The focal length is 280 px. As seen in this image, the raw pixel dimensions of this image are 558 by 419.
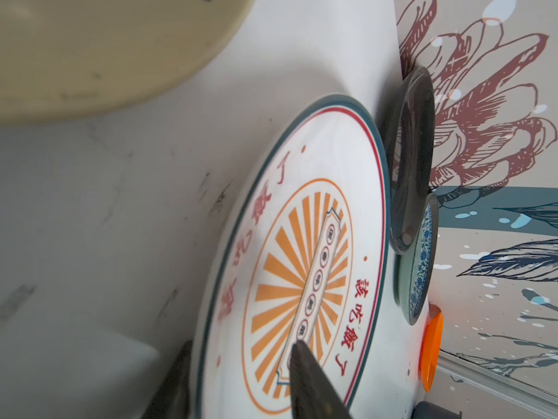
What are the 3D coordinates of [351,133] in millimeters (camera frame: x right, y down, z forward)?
(37, -38, 149)

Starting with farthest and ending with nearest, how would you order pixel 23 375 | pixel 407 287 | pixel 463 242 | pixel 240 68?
pixel 463 242 > pixel 407 287 > pixel 240 68 > pixel 23 375

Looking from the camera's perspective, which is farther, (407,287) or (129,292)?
(407,287)

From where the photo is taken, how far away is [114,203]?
6.5cm

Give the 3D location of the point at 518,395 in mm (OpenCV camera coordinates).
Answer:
(554, 407, 753)

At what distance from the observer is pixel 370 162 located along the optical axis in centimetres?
17.8

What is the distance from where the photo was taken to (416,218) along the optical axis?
11.51 inches

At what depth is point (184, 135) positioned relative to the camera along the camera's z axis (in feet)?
0.258

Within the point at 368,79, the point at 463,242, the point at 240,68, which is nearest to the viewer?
the point at 240,68

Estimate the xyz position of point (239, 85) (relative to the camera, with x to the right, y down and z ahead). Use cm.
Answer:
(-1.4, -4.1, 9.5)

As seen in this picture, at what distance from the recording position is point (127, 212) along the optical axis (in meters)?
0.068

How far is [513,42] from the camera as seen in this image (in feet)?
0.765

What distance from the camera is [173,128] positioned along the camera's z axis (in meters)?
0.075

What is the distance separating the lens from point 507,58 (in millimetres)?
243

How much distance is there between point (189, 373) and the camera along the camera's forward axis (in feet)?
0.253

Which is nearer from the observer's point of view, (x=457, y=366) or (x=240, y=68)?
(x=240, y=68)

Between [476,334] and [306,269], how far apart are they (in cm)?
71.6

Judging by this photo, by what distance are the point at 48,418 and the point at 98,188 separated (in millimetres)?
52

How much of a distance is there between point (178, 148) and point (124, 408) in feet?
0.235

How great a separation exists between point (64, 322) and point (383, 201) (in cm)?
19.2

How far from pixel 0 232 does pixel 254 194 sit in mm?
66

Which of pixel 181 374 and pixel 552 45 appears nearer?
pixel 181 374
